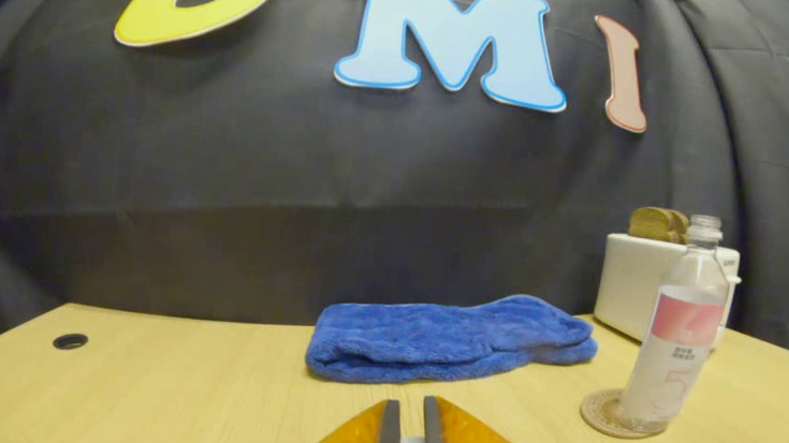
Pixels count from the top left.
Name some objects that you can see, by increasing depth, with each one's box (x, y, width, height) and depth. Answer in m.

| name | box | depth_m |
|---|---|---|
| clear plastic bottle | [616, 215, 114, 219] | 0.191 |
| round coaster | [581, 389, 74, 50] | 0.270 |
| blue towel | [306, 295, 291, 88] | 0.364 |
| bread slice | [628, 207, 61, 36] | 0.434 |
| white toaster | [594, 234, 147, 112] | 0.460 |

